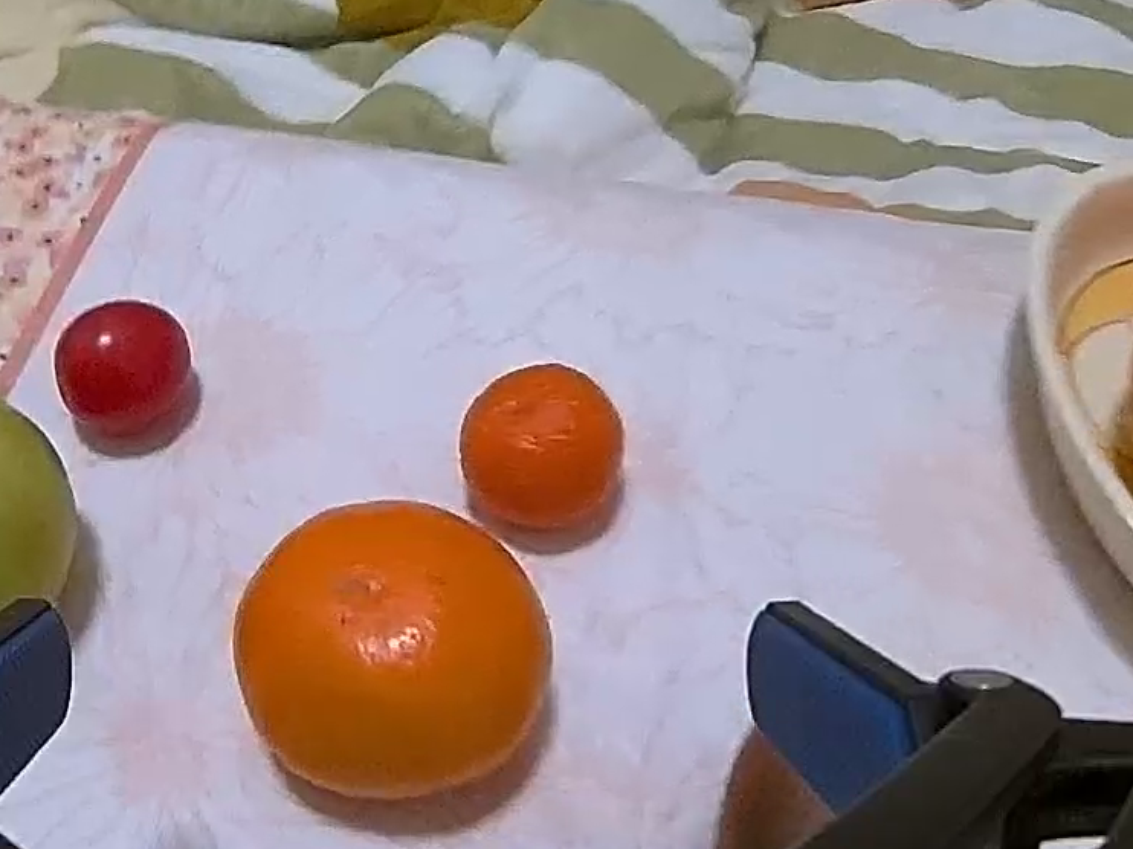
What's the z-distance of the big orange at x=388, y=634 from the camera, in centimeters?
Roughly 19.3cm.
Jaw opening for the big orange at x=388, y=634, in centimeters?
Just about 5.8cm.
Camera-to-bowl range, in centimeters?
Roughly 30.0cm.
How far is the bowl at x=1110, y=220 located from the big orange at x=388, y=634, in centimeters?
Close to 26.1cm.
